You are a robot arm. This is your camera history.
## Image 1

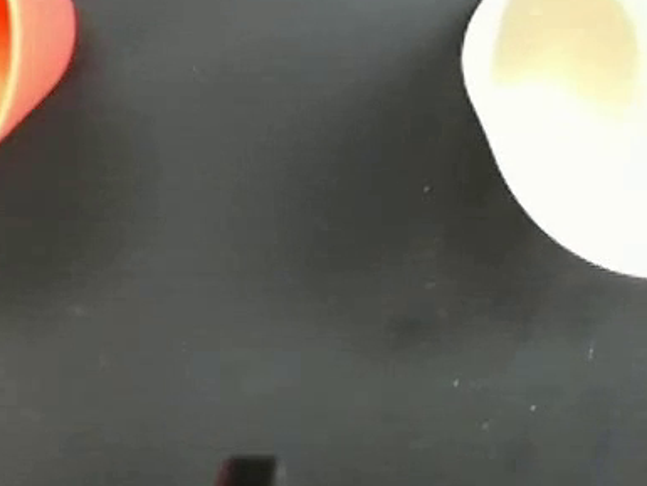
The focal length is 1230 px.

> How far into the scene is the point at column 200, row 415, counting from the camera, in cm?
43.7
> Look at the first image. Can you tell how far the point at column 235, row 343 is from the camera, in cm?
43.3
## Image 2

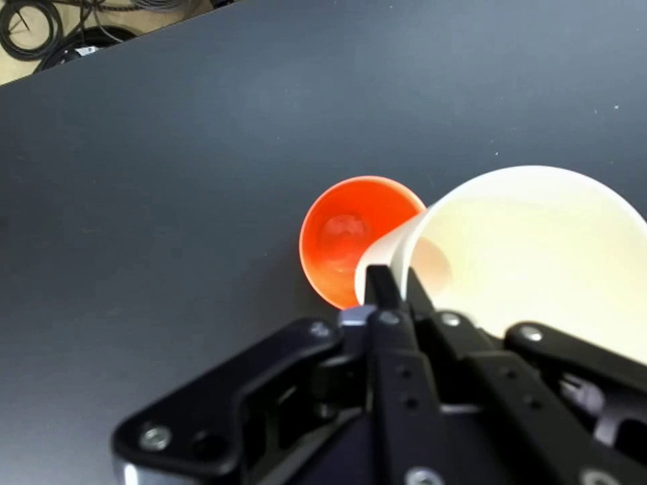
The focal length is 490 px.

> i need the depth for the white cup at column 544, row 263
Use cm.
21.2
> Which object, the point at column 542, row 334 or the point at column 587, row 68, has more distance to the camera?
point at column 587, row 68
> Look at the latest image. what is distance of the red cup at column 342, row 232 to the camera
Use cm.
43.0
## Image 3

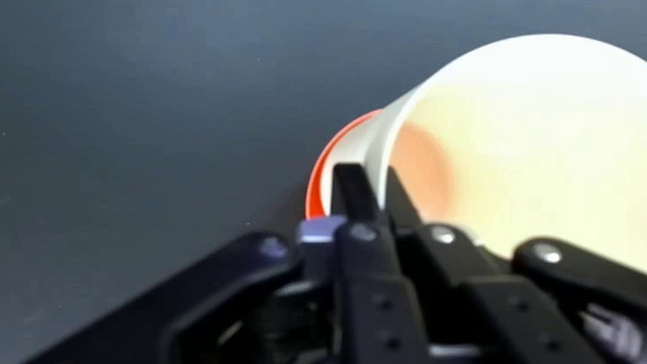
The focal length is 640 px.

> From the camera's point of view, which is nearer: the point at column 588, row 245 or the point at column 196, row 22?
point at column 588, row 245
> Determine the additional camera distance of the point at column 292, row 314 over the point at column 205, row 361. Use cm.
2.1
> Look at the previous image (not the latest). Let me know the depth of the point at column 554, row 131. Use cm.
48.0
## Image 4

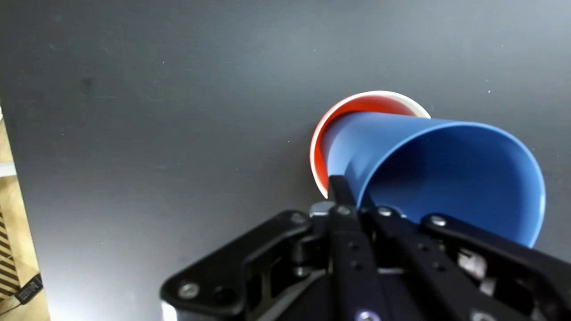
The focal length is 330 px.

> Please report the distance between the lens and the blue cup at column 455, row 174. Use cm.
20.1
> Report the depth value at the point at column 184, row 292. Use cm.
8.4
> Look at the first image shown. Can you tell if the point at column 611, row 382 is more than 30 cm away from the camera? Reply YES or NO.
YES
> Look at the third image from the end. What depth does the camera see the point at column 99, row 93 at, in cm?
45.4
